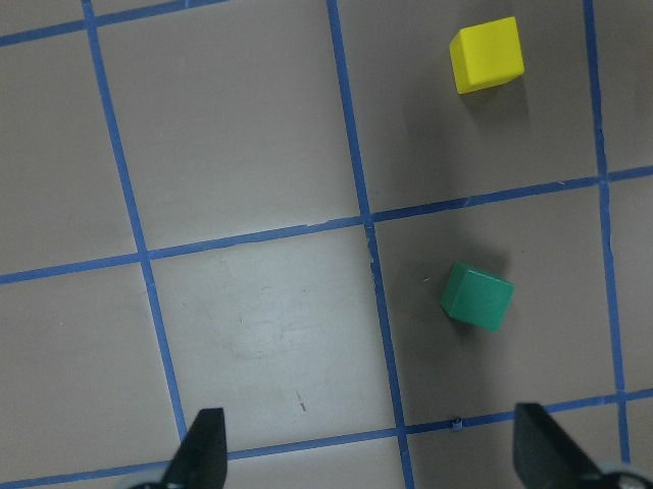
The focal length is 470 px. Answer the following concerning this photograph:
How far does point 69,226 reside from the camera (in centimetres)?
49.8

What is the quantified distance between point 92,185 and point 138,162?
5.5 cm

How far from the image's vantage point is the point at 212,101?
47.6 centimetres

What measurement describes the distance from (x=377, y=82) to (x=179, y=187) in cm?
22.8

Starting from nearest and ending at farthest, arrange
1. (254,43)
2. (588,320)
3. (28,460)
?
(254,43) → (588,320) → (28,460)

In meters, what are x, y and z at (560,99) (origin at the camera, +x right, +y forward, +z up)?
(0.229, 0.468, 0.146)

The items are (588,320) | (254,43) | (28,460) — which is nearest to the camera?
(254,43)

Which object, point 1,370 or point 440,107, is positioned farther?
point 1,370

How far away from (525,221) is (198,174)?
0.340 metres

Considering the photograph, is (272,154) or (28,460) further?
(28,460)

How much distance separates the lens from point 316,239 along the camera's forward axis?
49.4 centimetres

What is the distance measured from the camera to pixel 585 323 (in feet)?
1.639

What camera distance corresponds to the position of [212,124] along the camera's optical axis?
0.479 metres

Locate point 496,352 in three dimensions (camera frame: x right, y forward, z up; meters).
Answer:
(0.179, 0.506, -0.114)

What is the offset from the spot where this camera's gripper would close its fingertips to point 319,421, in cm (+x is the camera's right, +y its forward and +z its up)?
(-2.3, 36.2, -13.6)

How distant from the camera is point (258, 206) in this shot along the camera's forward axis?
0.490 meters

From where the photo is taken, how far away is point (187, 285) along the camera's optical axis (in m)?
0.504

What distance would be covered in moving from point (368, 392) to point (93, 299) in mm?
314

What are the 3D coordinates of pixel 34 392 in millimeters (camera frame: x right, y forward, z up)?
(-329, 525, -163)

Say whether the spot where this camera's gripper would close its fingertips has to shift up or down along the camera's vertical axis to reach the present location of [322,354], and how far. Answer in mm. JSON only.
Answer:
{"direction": "down", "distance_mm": 59}

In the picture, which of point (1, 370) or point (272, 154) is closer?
point (272, 154)

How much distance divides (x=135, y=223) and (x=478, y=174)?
35.8cm

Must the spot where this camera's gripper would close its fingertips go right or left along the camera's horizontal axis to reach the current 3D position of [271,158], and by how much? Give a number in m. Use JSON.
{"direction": "left", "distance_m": 0.071}

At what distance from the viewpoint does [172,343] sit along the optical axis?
0.514 m

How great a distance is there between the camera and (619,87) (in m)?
0.465

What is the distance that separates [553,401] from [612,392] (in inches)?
2.52

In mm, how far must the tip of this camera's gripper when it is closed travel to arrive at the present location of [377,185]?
347
